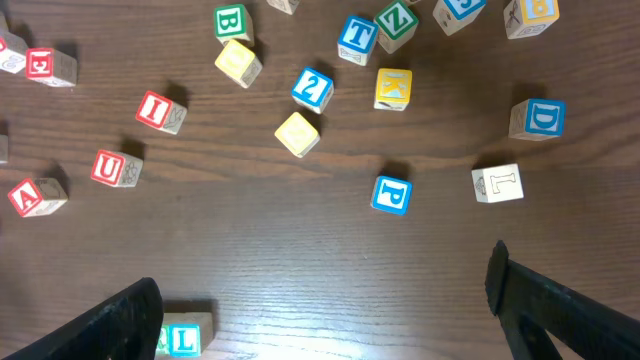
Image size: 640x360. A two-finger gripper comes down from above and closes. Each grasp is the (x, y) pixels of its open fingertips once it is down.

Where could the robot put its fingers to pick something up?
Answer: [[136, 98], [195, 139]]

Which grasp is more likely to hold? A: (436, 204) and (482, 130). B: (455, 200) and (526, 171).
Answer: B

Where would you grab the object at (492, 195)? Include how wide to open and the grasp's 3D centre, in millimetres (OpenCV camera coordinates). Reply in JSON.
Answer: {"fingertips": [[469, 222], [512, 145]], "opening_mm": 83, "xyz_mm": [164, 5, 304]}

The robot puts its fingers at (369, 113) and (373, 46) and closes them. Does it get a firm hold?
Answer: No

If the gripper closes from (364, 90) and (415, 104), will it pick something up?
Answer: Yes

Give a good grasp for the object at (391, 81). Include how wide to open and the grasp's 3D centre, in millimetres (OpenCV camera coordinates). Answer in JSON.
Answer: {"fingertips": [[364, 91], [416, 95]], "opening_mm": 51, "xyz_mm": [72, -83, 316]}

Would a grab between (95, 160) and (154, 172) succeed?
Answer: Yes

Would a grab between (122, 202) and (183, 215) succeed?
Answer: No

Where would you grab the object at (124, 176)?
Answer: [[109, 196], [141, 141]]

